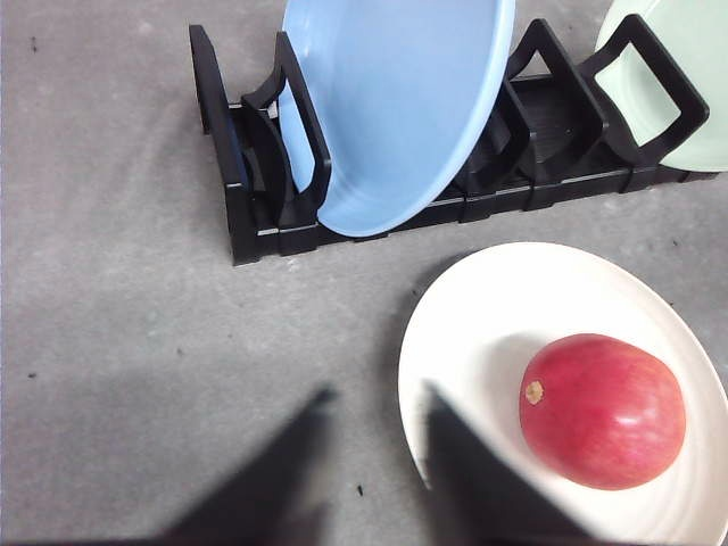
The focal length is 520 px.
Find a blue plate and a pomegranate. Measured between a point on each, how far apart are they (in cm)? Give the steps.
Blue plate: pixel (403, 74), depth ≈ 28.5 cm
Pomegranate: pixel (603, 408), depth ≈ 24.1 cm
Gap across the image ≈ 19.5 cm
Depth gap = 28.5 - 24.1 = 4.4 cm
Straight-line distance = √(gap across the image² + depth gap²) = √(19.5² + 4.4²) = 20.0 cm
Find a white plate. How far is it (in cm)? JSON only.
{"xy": [519, 296], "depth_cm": 34.3}
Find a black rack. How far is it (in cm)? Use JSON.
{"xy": [557, 142], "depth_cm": 39.9}
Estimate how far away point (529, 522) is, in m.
0.072
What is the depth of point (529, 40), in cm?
37.8
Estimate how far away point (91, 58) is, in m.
0.383
